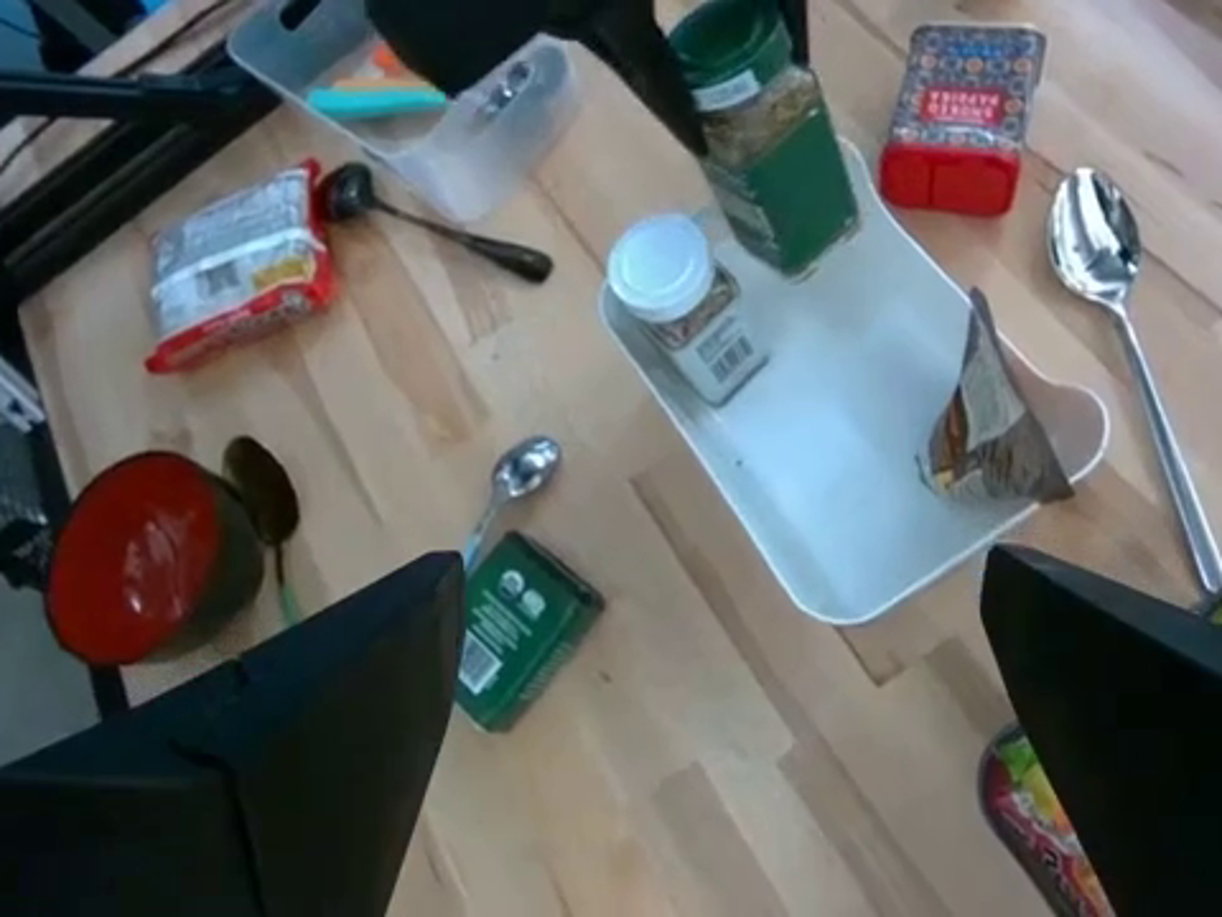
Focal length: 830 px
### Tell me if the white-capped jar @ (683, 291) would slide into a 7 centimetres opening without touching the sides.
Yep.

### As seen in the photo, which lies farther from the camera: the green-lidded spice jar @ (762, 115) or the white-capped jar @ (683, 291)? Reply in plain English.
Of the green-lidded spice jar @ (762, 115) and the white-capped jar @ (683, 291), the one farther from the camera is the white-capped jar.

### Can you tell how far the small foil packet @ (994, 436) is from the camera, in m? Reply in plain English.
The small foil packet @ (994, 436) appears at a camera distance of 0.323 metres.

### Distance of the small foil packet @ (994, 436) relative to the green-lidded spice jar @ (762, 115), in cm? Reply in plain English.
The 3D distance between the green-lidded spice jar @ (762, 115) and the small foil packet @ (994, 436) comes to 15.0 centimetres.

